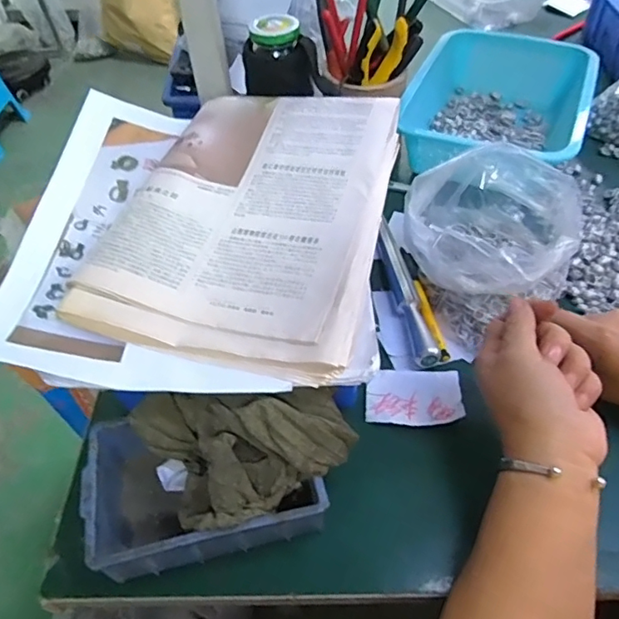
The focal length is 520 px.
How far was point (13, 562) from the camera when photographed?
1.101 meters

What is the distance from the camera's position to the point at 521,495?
0.963 feet

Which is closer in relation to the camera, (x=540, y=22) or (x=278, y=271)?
(x=278, y=271)

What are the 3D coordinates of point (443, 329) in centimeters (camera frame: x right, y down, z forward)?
(11.9, 1.8, 46.1)

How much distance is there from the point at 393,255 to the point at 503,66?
0.361m

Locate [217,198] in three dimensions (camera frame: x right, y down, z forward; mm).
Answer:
(-77, -93, 434)

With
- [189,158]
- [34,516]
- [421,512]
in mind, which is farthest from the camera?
[34,516]

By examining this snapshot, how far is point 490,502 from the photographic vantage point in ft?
0.994

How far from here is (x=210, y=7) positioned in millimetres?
475

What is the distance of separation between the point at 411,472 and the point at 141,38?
248.2cm

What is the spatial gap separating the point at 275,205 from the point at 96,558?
10.89 inches

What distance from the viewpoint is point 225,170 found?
45.5 centimetres

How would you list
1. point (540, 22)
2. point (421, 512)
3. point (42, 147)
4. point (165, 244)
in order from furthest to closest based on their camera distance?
point (42, 147) > point (540, 22) > point (165, 244) > point (421, 512)

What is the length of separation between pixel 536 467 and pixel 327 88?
391 mm

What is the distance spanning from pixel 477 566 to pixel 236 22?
607 millimetres

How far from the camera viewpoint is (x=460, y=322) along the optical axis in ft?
1.493

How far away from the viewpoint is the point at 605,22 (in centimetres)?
71.8

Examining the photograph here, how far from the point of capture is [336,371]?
0.328 meters

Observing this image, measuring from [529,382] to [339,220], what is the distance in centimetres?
18.1

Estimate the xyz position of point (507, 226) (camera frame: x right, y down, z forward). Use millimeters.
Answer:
(188, -79, 491)

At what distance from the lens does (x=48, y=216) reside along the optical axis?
16.05 inches

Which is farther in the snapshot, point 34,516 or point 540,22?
point 34,516
